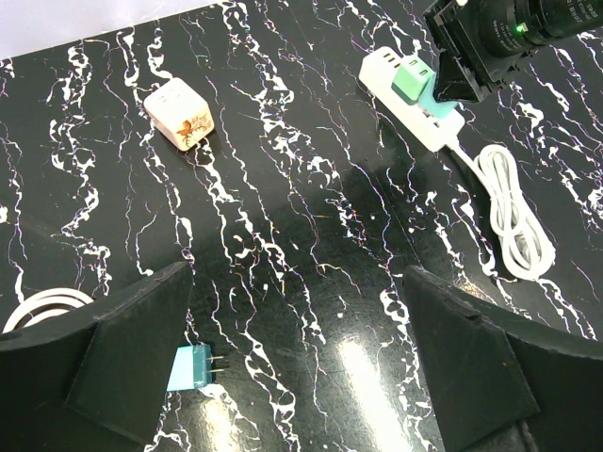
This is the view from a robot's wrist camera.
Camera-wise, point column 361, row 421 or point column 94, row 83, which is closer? point column 361, row 421
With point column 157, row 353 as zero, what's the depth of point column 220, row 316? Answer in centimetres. 29.3 centimetres
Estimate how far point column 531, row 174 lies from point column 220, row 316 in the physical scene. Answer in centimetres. 43.4 centimetres
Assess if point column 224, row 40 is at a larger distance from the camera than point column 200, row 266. yes
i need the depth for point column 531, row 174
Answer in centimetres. 48.0 centimetres
